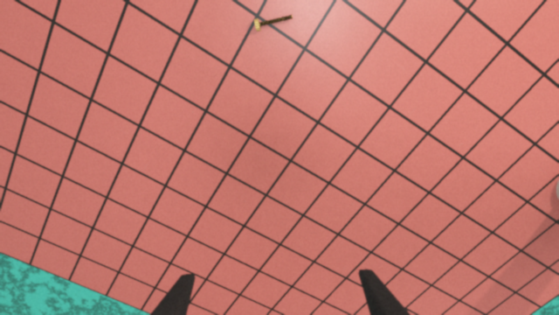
Which way is the point at (x=167, y=205) from the gripper, left or right?
left

Which way is the point at (x=199, y=106) from the gripper, left or right?
left

Which way is the point at (x=346, y=296) from the gripper, left or right?
right

Check the wrist cam and decide if the hand goes up or down to aim at the bolt at (x=270, y=21).
up

How far should the hand move laterally to line up with the bolt at (x=270, y=21)? (Unit: metres)
left: 0.003 m

Would moving the gripper 0.09 m in its pointing direction leave it still before the point at (x=346, y=296)?
yep

Depth to the bolt at (x=270, y=21), please. (Unit: metres)
about 0.303 m

Do the fingers need to come up or go down in the wrist cam's view to aim at the point at (x=346, y=296)?
down

